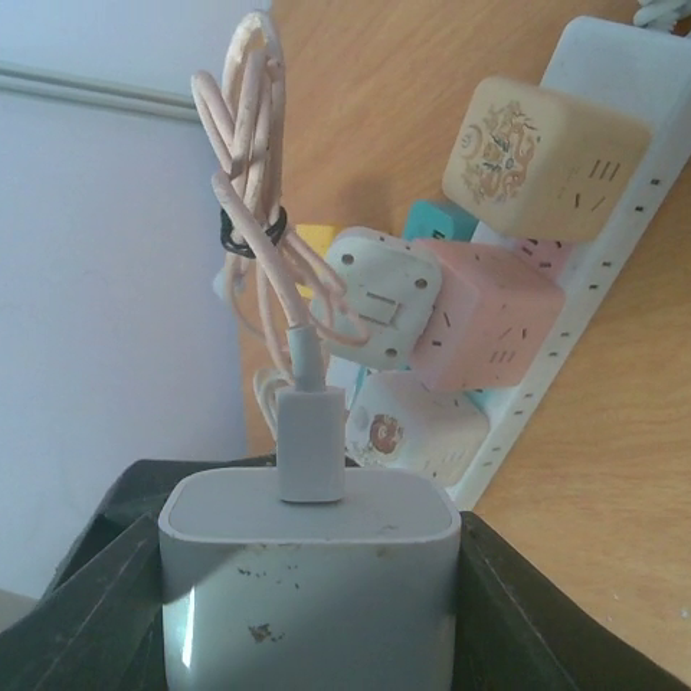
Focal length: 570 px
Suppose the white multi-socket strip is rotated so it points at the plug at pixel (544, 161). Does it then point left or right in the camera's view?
Left.
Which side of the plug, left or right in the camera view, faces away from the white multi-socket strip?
Left.
